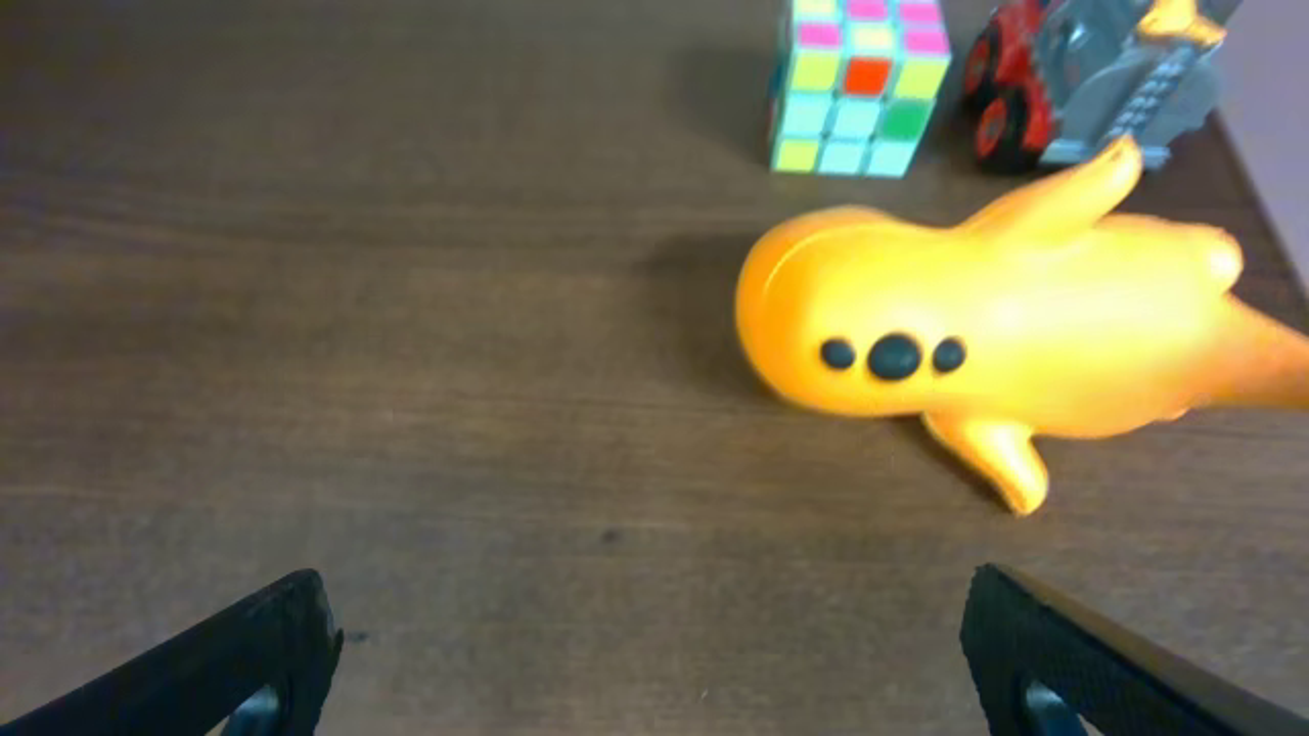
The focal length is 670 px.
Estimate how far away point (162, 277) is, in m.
0.246
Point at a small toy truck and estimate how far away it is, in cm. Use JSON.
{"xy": [1097, 82], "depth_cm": 22.5}
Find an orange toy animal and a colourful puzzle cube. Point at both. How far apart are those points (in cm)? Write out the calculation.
Orange toy animal: at (1005, 326), depth ≈ 17.2 cm
Colourful puzzle cube: at (860, 82), depth ≈ 24.4 cm
Gap in the image plane ≈ 9.6 cm
Depth gap = 24.4 - 17.2 = 7.2 cm
Distance = √(gap in the image plane² + depth gap²) = √(9.6² + 7.2²) = 12.0 cm
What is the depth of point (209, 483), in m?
0.203
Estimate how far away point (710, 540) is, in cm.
19.6
